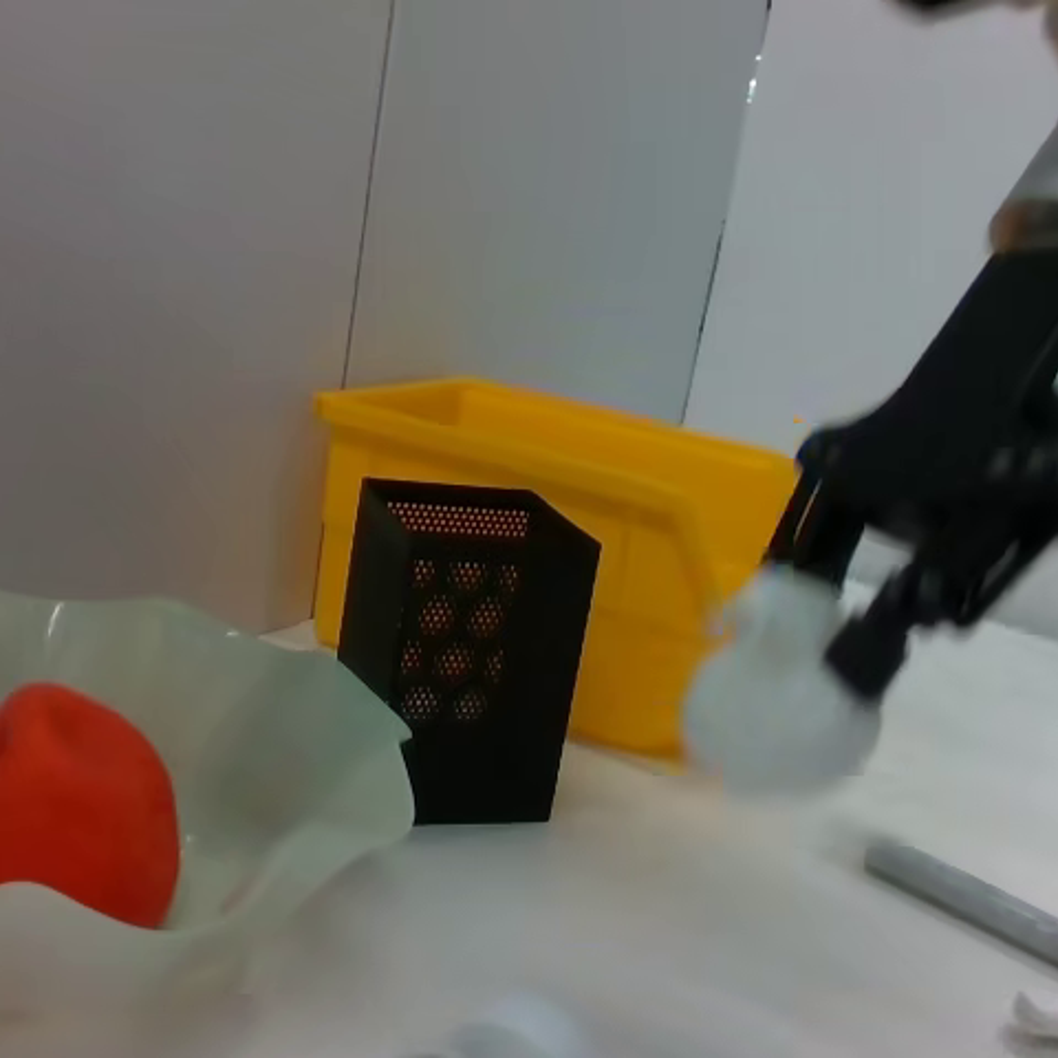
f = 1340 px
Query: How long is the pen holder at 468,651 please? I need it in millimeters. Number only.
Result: 132
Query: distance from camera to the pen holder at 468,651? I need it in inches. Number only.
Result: 18.4
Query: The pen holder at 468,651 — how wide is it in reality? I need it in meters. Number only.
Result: 0.091
